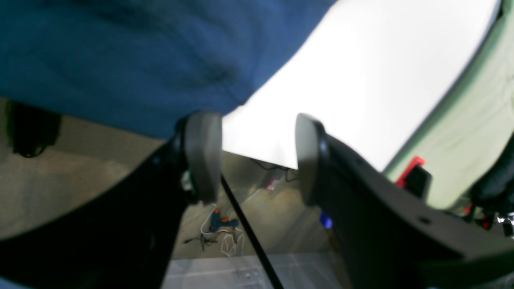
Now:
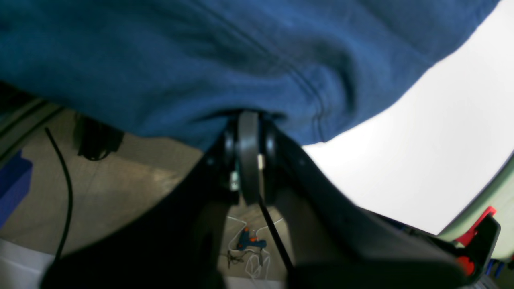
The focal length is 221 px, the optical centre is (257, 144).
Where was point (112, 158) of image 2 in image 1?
[51, 153]
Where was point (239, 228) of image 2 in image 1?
[210, 211]
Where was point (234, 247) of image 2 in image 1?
[207, 230]
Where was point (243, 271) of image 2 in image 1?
[219, 251]
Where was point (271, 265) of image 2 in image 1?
[245, 241]
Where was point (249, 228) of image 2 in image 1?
[219, 209]
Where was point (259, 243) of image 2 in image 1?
[231, 223]
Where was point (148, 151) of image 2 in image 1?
[94, 141]
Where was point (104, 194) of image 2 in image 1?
[50, 194]
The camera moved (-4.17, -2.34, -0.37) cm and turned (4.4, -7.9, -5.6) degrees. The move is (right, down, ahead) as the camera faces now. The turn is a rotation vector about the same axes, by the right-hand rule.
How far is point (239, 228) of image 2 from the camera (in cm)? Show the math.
In image 1: (210, 211)
Lens distortion: small
With the camera's turn undone = (210, 211) rotated by (-4.4, 7.9, 5.6) degrees = (233, 225)
Parallax in x = 233 − 239 = -6 px, too small to triangulate
Estimated depth ≈ 125.0 cm
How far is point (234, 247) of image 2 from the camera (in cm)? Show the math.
In image 1: (207, 230)
Lens distortion: small
With the camera's turn undone = (207, 230) rotated by (-4.4, 7.9, 5.6) degrees = (228, 244)
Parallax in x = 228 − 234 = -6 px, too small to triangulate
Estimated depth ≈ 130.3 cm
